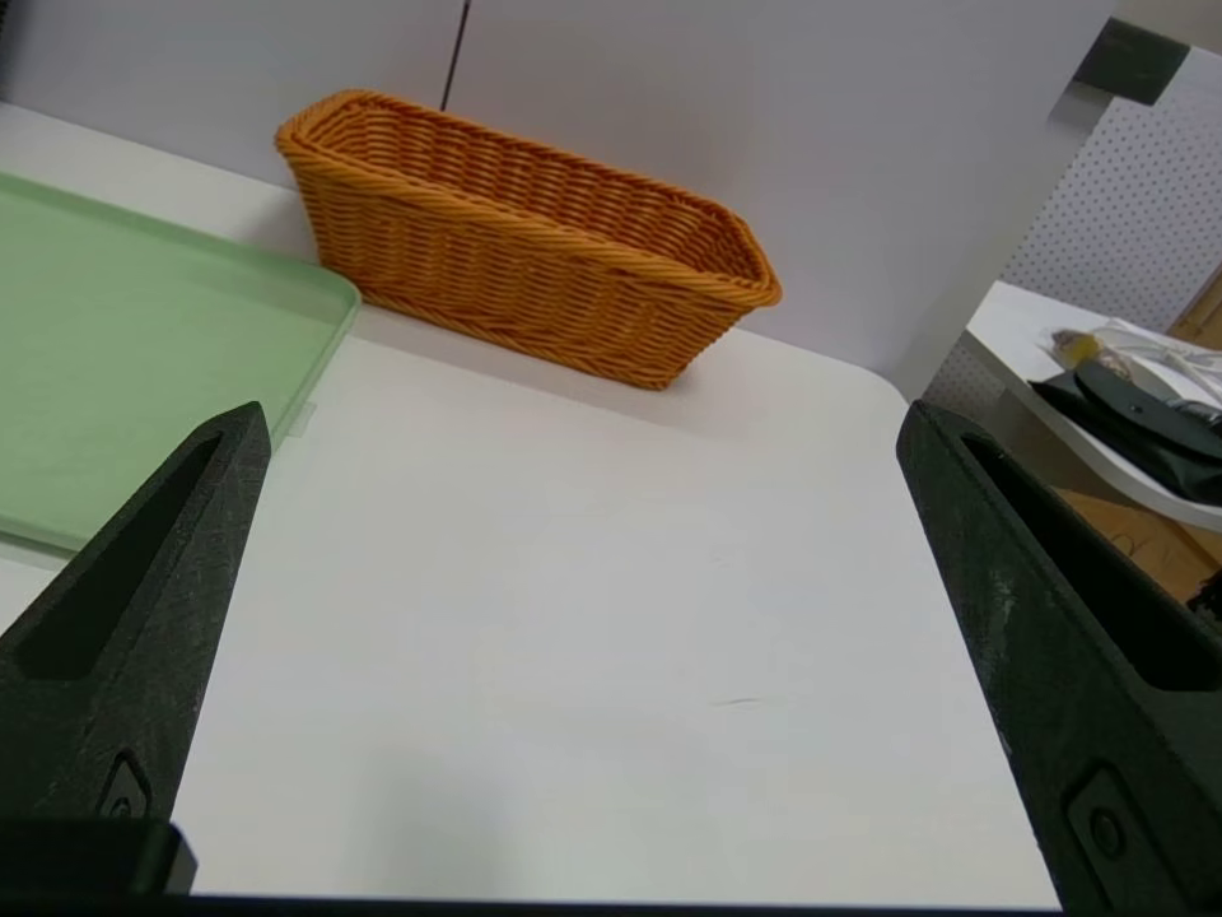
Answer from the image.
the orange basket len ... 10.0 inches
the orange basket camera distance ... 17.6 inches
